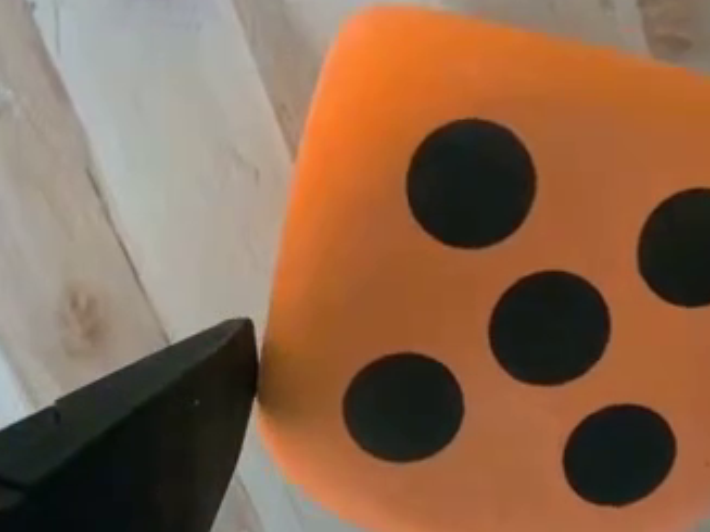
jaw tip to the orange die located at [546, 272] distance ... 2 centimeters
